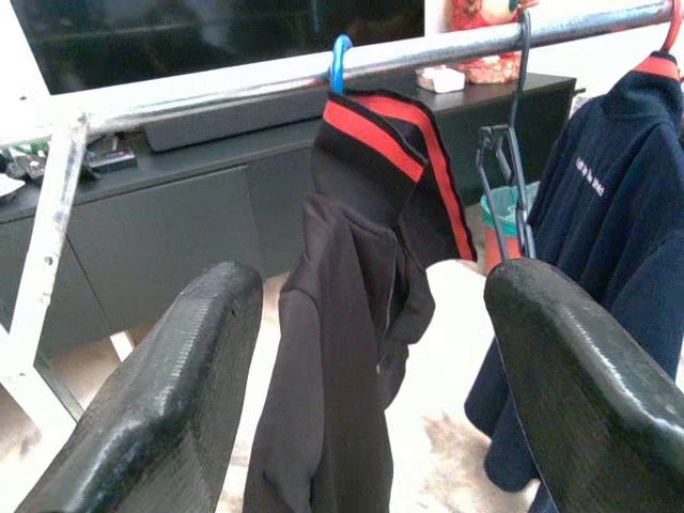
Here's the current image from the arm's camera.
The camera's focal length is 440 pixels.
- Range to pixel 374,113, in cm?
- From the lens, pixel 374,113 is about 28.4 centimetres away.
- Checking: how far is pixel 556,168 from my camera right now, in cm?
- The z-distance from the camera to pixel 556,168 is 60.1 centimetres.
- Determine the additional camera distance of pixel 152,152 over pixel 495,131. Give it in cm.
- The depth gap between pixel 495,131 and the farther pixel 152,152 is 59.1 centimetres.
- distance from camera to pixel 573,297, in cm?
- Measured from the camera, pixel 573,297 is 7.6 centimetres away.
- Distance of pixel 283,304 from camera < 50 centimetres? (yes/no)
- yes
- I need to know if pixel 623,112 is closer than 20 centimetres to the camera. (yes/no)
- no
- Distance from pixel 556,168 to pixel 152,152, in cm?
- The distance of pixel 152,152 from pixel 556,168 is about 86.0 centimetres.
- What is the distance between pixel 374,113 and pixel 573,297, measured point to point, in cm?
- Pixel 573,297 lies at a distance from pixel 374,113 of about 23.2 centimetres.
